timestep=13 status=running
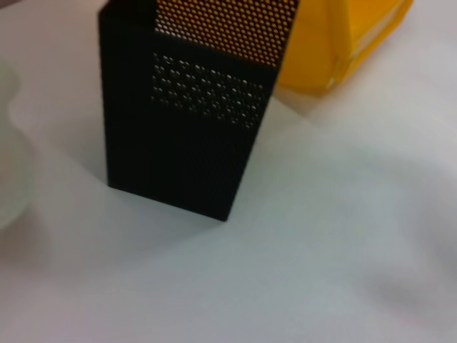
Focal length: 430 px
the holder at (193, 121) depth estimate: 19.5 cm
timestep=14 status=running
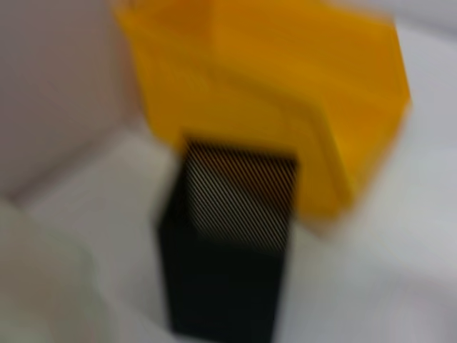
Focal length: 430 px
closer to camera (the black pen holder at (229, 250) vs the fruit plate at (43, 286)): The black pen holder
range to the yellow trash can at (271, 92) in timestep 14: 30.7 cm
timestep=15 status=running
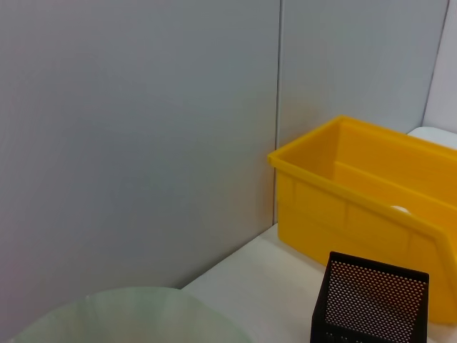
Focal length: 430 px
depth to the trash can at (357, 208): 40.4 cm
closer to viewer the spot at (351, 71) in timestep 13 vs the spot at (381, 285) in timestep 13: The spot at (381, 285) in timestep 13
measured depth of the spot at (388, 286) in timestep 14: 34.1 cm
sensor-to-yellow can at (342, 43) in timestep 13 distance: 27.0 cm
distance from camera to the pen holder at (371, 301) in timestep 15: 35.4 cm
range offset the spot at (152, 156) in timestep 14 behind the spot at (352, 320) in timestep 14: 10.5 cm
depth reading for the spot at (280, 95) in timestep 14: 30.3 cm
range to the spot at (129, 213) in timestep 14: 37.6 cm
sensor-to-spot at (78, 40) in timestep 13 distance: 32.0 cm
